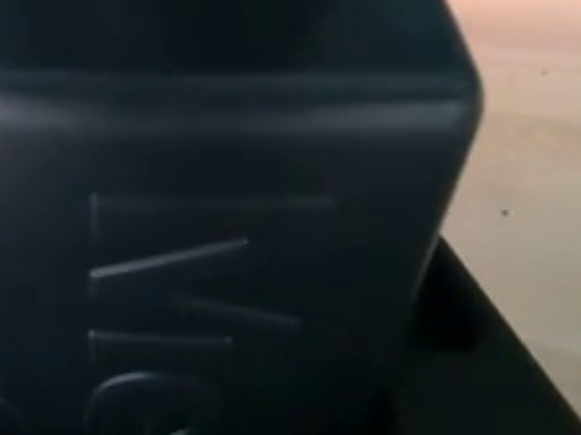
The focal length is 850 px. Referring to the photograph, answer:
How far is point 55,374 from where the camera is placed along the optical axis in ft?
0.222

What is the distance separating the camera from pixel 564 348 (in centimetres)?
30.5

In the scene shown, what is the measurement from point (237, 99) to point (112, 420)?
0.034 meters

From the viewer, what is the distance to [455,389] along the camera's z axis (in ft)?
0.276

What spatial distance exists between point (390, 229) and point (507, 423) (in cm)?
2.8

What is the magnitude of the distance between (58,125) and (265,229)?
17 mm

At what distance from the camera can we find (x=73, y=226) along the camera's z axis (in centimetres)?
5.7

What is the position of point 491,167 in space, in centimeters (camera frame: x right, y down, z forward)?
(8.2, -2.3, 39.2)

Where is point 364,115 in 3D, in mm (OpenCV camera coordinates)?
(4, -7, 56)

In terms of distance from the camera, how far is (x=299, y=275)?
0.064 m

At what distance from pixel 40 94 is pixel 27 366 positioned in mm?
26

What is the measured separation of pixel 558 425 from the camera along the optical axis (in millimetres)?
83

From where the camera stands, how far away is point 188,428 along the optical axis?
7.5cm

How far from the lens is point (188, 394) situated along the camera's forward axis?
72 mm

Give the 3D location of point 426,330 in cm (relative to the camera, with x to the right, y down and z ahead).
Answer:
(1.3, 1.2, 9.6)

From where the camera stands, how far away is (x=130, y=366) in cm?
6.8
